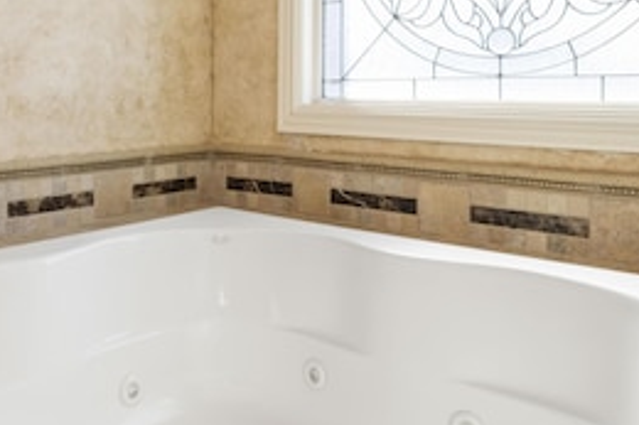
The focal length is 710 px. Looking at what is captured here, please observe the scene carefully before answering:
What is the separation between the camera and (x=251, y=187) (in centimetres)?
237

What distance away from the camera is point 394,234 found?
208 cm

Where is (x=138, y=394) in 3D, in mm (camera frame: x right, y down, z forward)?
(-475, 460, 1873)

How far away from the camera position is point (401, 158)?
2058 millimetres

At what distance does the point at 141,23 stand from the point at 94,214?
0.62 m

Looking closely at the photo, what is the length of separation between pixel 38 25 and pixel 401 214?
1.15 meters

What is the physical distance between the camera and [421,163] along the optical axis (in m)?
2.02

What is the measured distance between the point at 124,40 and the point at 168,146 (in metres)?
0.38

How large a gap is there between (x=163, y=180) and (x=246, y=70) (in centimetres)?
47

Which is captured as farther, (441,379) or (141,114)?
(141,114)

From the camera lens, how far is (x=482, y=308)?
1682 millimetres

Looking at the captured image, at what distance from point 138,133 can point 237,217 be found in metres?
0.43

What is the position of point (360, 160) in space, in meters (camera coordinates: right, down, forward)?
(0.11, -0.16, 2.13)

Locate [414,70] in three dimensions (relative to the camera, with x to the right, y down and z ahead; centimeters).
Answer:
(27, -43, 210)

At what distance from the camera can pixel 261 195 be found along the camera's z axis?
92.6 inches

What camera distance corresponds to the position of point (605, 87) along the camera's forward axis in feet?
5.91

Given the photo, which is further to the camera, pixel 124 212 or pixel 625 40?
pixel 124 212

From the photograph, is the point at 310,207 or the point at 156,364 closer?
the point at 156,364

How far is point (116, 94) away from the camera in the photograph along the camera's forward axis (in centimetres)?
211

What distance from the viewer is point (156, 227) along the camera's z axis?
1.92 m

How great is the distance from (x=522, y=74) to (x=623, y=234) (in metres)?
0.46
